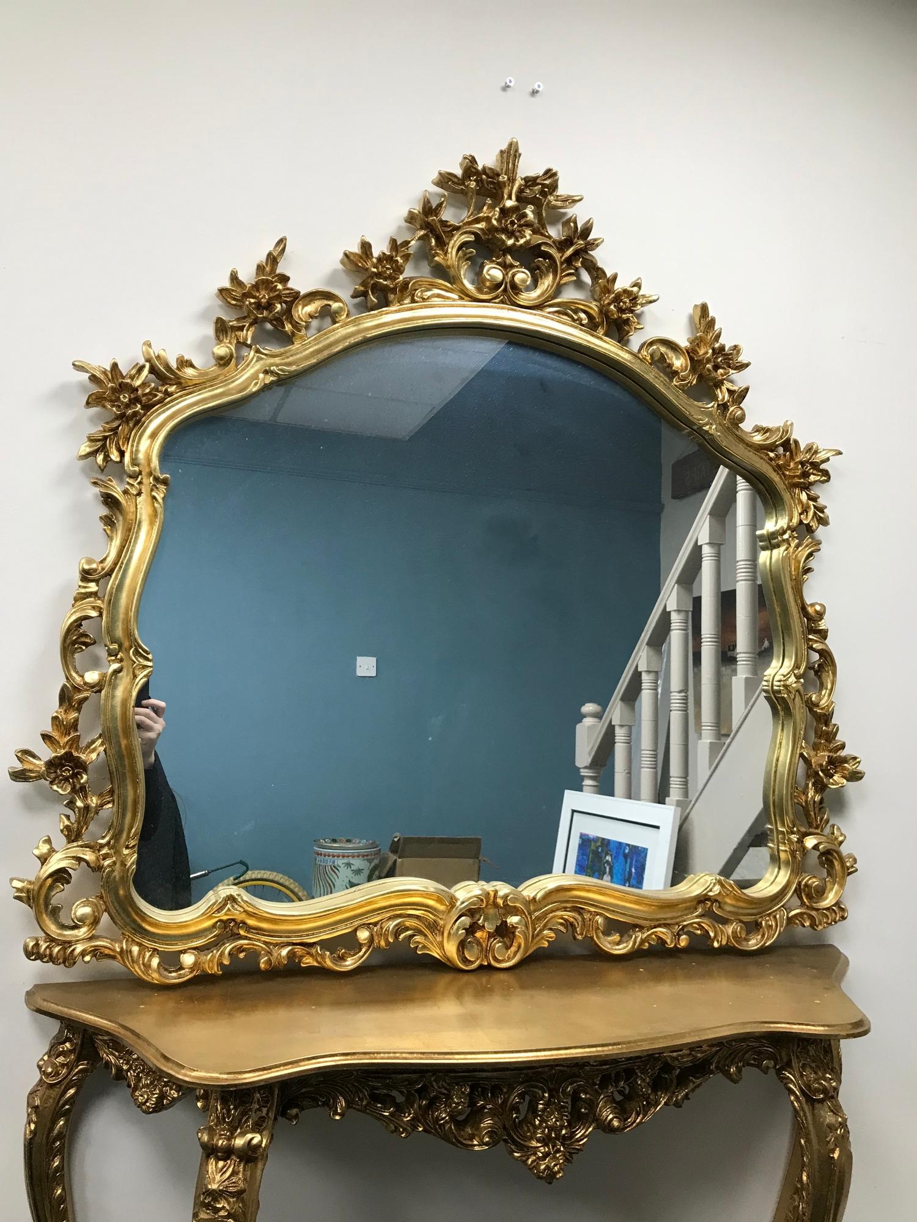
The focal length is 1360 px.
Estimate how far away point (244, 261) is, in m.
1.94
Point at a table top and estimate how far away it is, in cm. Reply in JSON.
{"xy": [460, 1013], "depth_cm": 170.0}
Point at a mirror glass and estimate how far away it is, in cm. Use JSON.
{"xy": [447, 635], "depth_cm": 194.4}
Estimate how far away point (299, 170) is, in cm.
197.7
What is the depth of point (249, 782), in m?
1.84
